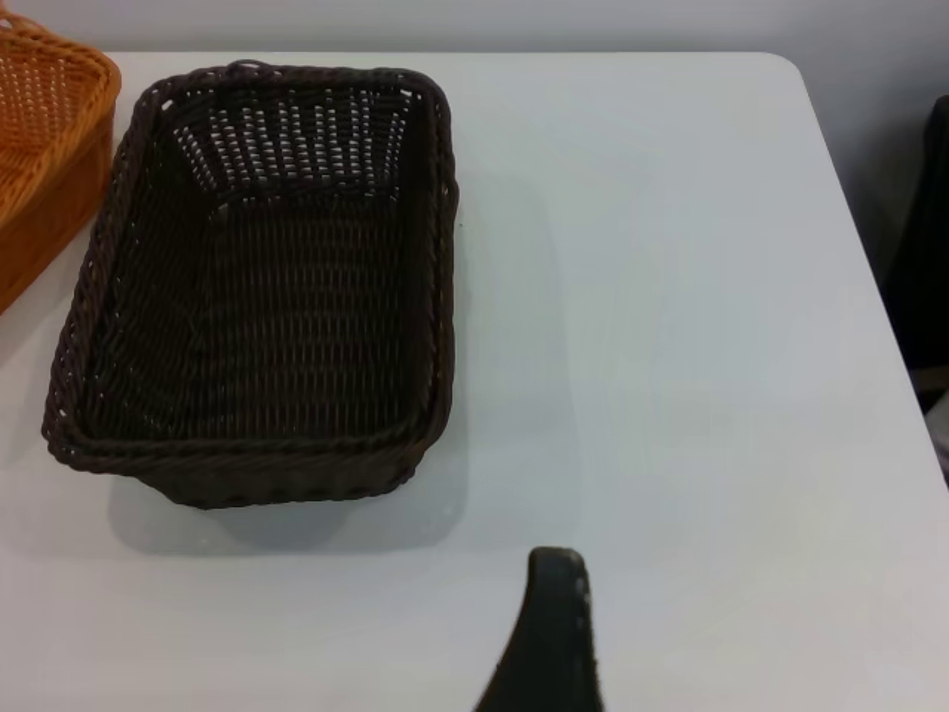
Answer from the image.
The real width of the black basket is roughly 0.196 meters.
